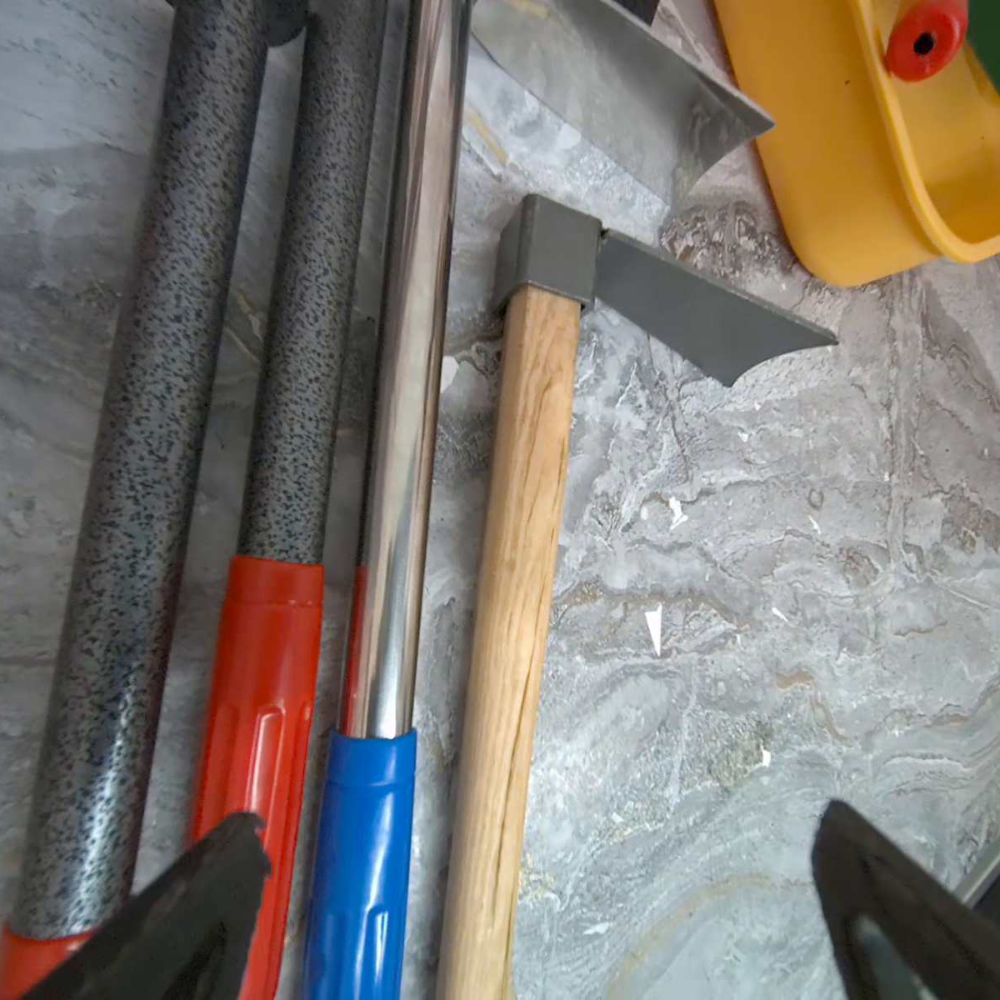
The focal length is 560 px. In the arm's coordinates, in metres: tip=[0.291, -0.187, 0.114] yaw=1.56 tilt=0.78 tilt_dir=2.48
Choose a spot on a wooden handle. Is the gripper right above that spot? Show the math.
Wooden handle: at (542, 317)
Spot straight below the gripper: (403, 733)
Gap right in the picture ≈ 0.044 m
Gap up in the picture ≈ 0.122 m
Picture right, in the arm's axes = (cos(yaw), sin(yaw)) = (cos(1.56), sin(1.56)) = (0.011, 1.000)
Picture up, in the arm's axes = (-sin(yaw), cos(yaw)) = (-1.000, 0.011)
Move = gap right × picture right + gap up × picture up = 0.044 × (0.011, 1.000) + 0.122 × (-1.000, 0.011) = (-0.122, 0.045) m
New position = tip + move = (0.291, -0.187) + (-0.122, 0.045) = (0.169, -0.142) m
Distance to move = √((-0.122)² + 0.045²) = 0.130 m
Lined up (within 0.02 m)? 0.130 ≥ 0.02, so no
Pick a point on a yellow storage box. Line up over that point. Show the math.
Yellow storage box: at (909, 172)
Spot straight below the gripper: (403, 733)
Gap right in the picture ≈ 0.188 m
Gap up in the picture ≈ 0.194 m
Picture right, in the arm's axes = (cos(yaw), sin(yaw)) = (cos(1.56), sin(1.56)) = (0.011, 1.000)
Picture up, in the arm's axes = (-sin(yaw), cos(yaw)) = (-1.000, 0.011)
Move = gap right × picture right + gap up × picture up = 0.188 × (0.011, 1.000) + 0.194 × (-1.000, 0.011) = (-0.192, 0.190) m
New position = tip + move = (0.291, -0.187) + (-0.192, 0.190) = (0.099, 0.003) m
Distance to move = √((-0.192)² + 0.190²) = 0.270 m
Lined up to begin with (within 0.02 m)? 0.270 ≥ 0.02, so no
